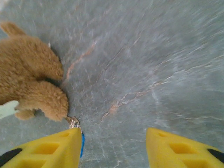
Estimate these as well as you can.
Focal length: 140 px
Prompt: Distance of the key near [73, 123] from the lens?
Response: Its depth is about 23.9 centimetres.

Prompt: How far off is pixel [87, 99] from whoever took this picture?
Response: Roughly 22.1 centimetres from the viewpoint.

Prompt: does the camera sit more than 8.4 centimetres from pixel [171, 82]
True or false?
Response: True.

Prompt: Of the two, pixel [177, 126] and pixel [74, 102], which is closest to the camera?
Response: Pretty sure it's pixel [177, 126].

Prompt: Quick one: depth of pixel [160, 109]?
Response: Close to 15.6 centimetres.

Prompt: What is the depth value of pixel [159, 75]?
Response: Looks like 15.8 centimetres.

